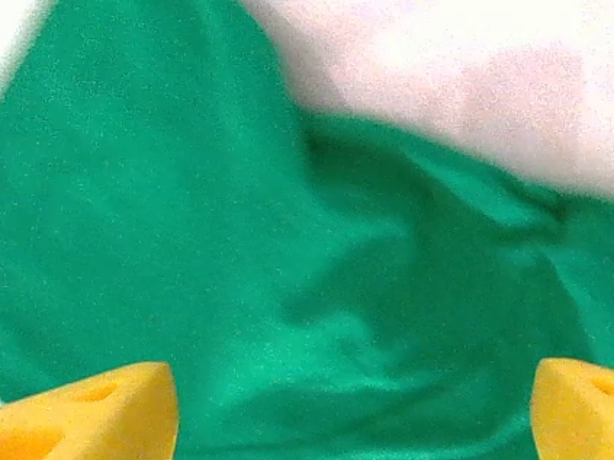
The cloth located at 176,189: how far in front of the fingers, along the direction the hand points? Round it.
0.09 meters from the fingertips.
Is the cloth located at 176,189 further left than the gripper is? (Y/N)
Y
